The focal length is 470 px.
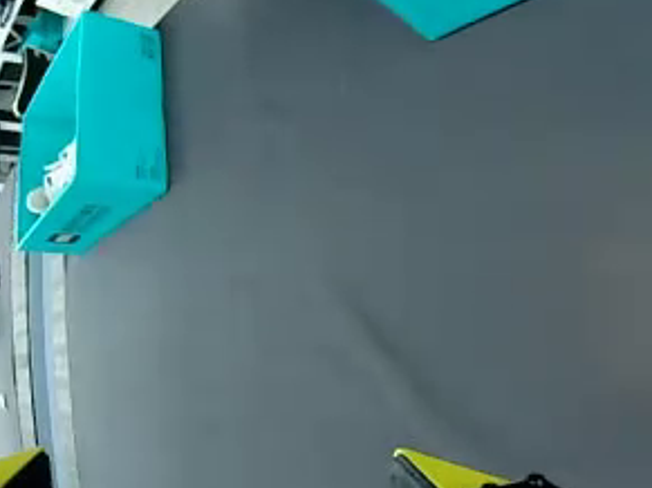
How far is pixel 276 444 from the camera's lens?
446 mm

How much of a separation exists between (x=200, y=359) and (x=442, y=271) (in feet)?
1.086

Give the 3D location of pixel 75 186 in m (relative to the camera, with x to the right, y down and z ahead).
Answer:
(-0.323, -0.081, 0.549)

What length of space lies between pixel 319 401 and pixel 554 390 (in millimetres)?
217

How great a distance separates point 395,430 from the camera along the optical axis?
0.361 metres

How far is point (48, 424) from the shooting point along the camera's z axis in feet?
3.707

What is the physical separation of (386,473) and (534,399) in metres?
0.143

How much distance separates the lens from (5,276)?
1.453m

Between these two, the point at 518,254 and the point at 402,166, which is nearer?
the point at 518,254

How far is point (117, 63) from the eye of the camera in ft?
2.020

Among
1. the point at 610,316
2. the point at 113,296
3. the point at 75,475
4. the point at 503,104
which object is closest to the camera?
the point at 610,316

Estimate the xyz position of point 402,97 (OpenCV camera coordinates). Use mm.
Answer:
(68, -124, 385)

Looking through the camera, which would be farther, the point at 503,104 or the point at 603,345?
the point at 503,104

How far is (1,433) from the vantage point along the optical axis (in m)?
1.505

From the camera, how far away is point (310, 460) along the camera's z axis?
41.5cm

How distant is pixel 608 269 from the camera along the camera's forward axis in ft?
0.876

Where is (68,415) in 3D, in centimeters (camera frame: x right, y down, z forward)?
(-55.9, 37.9, 87.6)

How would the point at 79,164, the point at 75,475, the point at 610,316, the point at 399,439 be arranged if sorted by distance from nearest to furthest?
the point at 610,316, the point at 399,439, the point at 79,164, the point at 75,475

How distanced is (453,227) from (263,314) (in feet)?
0.736

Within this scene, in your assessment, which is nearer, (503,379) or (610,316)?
(610,316)

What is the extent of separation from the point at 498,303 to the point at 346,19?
0.983 feet

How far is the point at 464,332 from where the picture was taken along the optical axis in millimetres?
333

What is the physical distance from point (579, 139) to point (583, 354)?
0.459 feet
